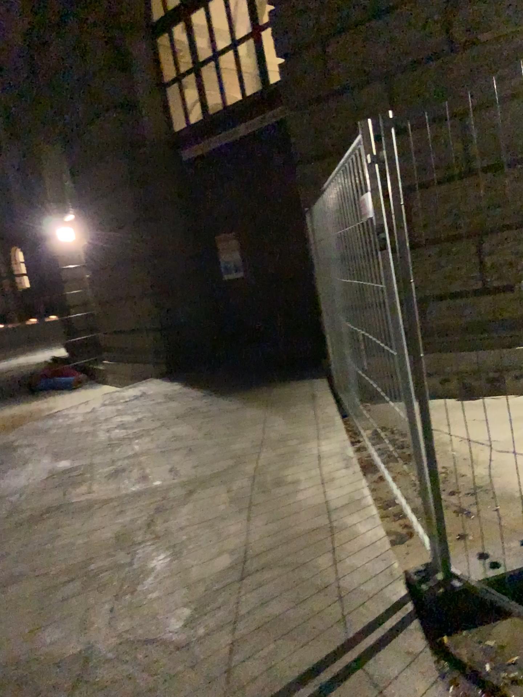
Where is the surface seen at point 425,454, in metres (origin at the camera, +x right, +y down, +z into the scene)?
(0.65, 0.45, 2.31)

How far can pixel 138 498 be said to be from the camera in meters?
3.76

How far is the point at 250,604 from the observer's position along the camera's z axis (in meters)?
2.45

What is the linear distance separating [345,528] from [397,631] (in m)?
0.81

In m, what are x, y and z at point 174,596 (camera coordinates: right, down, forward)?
(-0.39, 1.15, 2.62)

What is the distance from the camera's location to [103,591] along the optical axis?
9.07 feet

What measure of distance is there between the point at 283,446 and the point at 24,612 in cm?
207

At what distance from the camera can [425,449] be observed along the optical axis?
231 centimetres

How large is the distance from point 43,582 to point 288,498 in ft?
4.51

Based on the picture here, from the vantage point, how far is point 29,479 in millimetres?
4516

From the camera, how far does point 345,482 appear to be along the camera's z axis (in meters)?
3.50

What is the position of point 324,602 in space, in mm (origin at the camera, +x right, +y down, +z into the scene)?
(263, 1072, 2387)

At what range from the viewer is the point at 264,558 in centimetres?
279

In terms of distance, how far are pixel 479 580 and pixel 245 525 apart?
132 centimetres

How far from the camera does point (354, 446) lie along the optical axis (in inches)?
157

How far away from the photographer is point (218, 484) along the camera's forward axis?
148 inches
